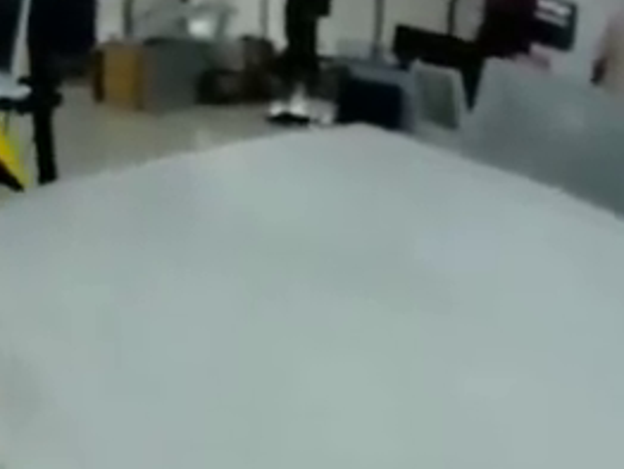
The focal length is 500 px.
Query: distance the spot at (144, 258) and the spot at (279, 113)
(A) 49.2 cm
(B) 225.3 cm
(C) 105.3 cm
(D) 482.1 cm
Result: (D)
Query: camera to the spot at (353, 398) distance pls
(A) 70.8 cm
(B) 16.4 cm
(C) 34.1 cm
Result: (C)
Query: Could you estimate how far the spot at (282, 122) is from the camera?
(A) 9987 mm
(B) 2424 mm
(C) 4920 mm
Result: (C)
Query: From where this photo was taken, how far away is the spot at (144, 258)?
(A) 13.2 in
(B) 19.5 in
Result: (B)
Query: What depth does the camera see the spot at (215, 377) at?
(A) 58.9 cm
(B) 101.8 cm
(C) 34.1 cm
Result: (C)
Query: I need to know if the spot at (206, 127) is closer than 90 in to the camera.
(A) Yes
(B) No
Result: (B)
